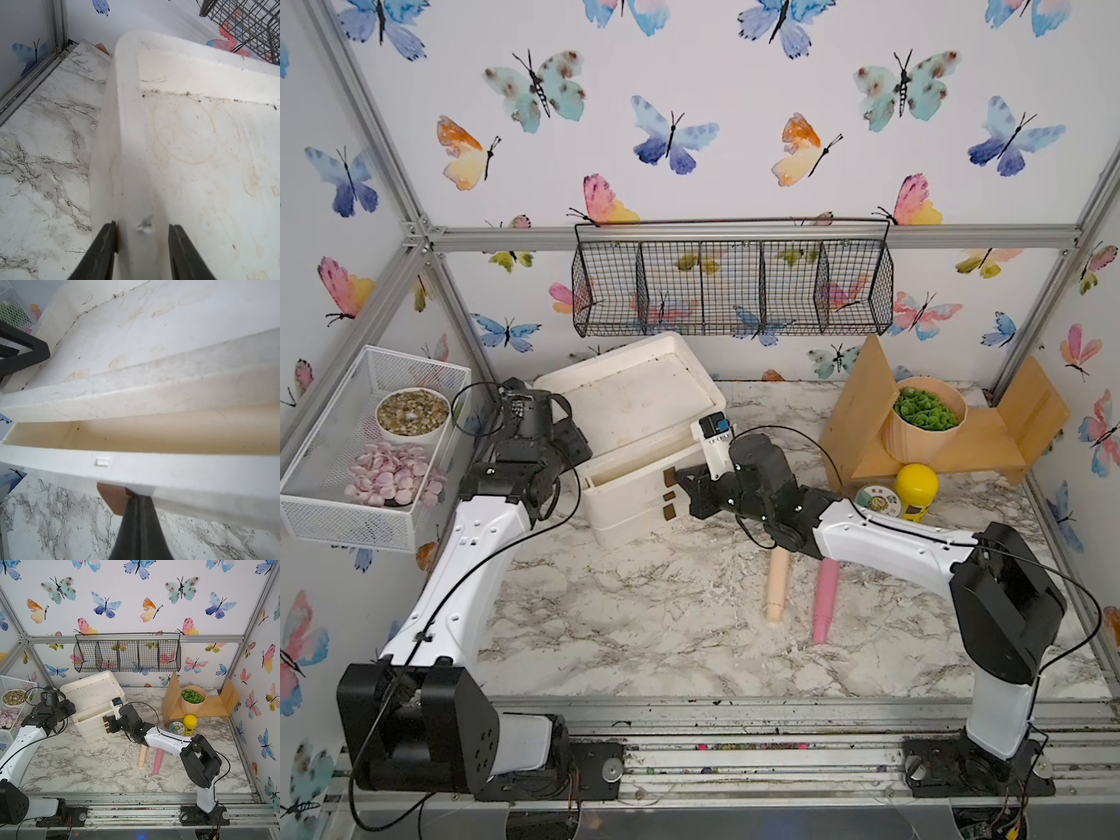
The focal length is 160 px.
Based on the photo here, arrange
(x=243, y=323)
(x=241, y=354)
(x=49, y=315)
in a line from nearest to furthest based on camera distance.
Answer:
(x=241, y=354) < (x=243, y=323) < (x=49, y=315)

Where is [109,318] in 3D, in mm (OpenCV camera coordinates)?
(-33, -102, 166)

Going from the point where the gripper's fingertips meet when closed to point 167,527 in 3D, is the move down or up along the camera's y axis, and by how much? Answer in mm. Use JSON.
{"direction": "down", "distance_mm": 112}

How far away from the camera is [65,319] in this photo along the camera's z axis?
0.639 feet

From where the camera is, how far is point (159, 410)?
81mm

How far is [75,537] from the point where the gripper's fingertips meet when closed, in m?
0.288

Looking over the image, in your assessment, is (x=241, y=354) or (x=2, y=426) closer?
(x=241, y=354)

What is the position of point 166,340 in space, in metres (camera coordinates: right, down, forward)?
(0.016, -0.046, 0.096)

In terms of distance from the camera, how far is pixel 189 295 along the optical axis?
113 mm

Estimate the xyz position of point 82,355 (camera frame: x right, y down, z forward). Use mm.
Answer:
(-54, -55, 142)

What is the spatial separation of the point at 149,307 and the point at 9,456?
15.9 centimetres

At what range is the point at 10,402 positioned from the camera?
0.124 meters

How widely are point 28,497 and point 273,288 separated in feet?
1.770

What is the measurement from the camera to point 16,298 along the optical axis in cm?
25.5

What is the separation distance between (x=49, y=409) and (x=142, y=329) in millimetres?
85

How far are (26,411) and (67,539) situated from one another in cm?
29.5

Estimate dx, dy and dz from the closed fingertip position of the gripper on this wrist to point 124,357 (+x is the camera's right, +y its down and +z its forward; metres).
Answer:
(-0.009, -0.091, 0.014)

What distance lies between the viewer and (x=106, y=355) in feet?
0.402

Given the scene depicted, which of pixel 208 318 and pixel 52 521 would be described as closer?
pixel 208 318

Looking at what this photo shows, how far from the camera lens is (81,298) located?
0.644ft

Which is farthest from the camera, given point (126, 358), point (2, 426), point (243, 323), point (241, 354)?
point (2, 426)

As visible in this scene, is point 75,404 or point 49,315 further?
point 49,315

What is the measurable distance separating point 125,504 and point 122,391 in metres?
0.056

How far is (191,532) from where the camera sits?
0.241 metres

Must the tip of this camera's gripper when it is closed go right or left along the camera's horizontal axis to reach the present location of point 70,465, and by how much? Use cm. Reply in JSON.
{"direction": "left", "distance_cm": 3.7}

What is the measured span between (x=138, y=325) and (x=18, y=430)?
13.5 cm

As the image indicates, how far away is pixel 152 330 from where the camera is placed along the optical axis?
108mm
